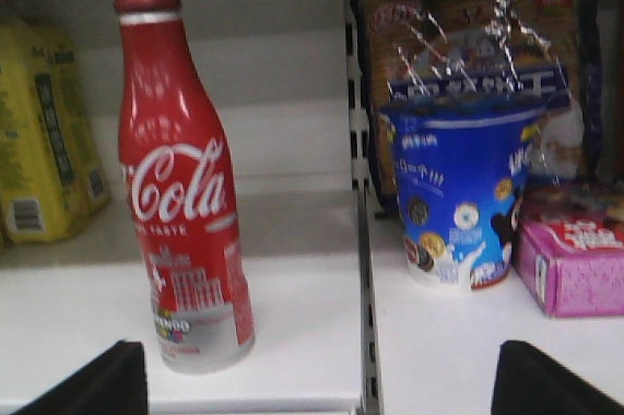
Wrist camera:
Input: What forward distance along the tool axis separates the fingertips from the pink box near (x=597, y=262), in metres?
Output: 0.162
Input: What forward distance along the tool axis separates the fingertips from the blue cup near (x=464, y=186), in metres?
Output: 0.198
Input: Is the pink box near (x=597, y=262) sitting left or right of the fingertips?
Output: right
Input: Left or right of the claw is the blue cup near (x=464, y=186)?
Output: right
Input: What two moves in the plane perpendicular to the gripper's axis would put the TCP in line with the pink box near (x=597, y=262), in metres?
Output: right 0.146, then down 0.042
